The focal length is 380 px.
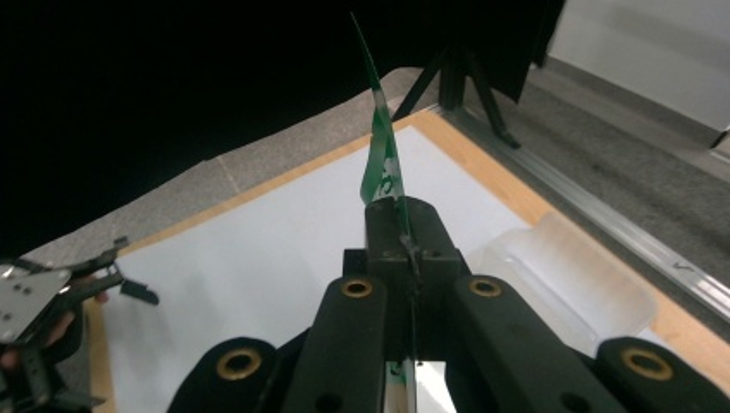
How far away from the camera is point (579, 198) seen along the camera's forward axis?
4.252ft

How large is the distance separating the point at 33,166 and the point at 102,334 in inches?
34.11

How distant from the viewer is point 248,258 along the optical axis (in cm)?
48.0

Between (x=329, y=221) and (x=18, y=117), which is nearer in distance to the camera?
(x=329, y=221)

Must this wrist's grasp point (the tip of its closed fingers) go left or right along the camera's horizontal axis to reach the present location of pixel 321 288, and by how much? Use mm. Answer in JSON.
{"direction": "left", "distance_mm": 60}

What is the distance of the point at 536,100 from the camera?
1.644 metres

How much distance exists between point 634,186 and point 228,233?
1.386m

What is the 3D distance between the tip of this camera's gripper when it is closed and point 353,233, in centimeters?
38.0

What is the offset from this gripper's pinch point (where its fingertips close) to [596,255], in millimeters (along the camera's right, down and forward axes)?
(206, 39, 231)

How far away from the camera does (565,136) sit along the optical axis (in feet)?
4.893

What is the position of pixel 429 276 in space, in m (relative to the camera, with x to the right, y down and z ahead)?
(0.014, 0.015, 0.078)

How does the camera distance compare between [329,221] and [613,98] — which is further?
[613,98]

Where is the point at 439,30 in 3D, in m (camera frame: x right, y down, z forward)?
(0.310, -0.722, 1.529)

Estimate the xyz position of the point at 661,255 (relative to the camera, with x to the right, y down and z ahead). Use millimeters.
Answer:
(905, 151, 1129)

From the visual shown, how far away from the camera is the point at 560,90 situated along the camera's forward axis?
1671 millimetres

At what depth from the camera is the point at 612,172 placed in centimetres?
135.2

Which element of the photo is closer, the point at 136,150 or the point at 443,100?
the point at 136,150

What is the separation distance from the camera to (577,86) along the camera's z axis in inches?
65.82

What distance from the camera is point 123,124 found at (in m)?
1.056

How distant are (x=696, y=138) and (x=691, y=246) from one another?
50.3cm

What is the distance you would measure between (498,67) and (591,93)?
519mm

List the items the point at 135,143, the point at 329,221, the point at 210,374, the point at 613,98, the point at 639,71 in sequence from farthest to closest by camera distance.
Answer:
the point at 613,98, the point at 639,71, the point at 135,143, the point at 329,221, the point at 210,374

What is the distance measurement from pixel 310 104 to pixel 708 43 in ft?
4.408

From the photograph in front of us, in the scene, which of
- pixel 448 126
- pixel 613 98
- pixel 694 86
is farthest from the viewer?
pixel 613 98

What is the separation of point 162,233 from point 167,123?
725 mm

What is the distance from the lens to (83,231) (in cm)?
142.4

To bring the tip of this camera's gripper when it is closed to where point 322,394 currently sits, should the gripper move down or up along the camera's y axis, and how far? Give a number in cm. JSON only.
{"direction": "down", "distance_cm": 1.8}
